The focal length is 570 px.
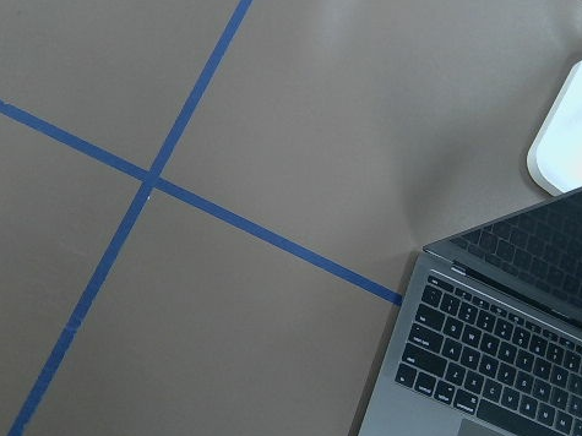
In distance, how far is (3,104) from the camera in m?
0.464

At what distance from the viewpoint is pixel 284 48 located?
0.539 metres

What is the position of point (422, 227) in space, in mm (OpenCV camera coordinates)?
(123, 9, 537)

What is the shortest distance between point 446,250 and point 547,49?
27.1cm

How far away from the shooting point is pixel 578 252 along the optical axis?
0.411 meters

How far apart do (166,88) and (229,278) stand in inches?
7.00

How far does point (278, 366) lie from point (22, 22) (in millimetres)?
367

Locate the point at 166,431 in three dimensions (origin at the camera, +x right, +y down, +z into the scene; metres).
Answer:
(-0.099, 0.169, 0.446)

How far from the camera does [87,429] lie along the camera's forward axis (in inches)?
17.03

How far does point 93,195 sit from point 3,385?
0.162 meters

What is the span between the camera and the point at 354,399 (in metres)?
0.489

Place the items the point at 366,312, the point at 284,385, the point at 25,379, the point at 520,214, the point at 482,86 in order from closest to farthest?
1. the point at 520,214
2. the point at 25,379
3. the point at 284,385
4. the point at 366,312
5. the point at 482,86

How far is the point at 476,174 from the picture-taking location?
56.3 centimetres

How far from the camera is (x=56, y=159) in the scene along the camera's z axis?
46.6cm

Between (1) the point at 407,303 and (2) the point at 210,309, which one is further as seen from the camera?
(1) the point at 407,303

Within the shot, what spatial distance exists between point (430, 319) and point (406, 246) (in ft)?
0.224

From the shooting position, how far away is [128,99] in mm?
492

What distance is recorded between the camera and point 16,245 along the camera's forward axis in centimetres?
44.6

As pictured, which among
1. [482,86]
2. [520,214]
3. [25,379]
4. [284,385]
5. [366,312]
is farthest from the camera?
[482,86]

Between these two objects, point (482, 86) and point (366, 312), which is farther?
point (482, 86)

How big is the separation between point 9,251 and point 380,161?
0.332 m

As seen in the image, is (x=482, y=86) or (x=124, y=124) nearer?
(x=124, y=124)

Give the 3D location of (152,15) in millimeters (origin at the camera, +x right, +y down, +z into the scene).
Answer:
(-126, -184, 513)
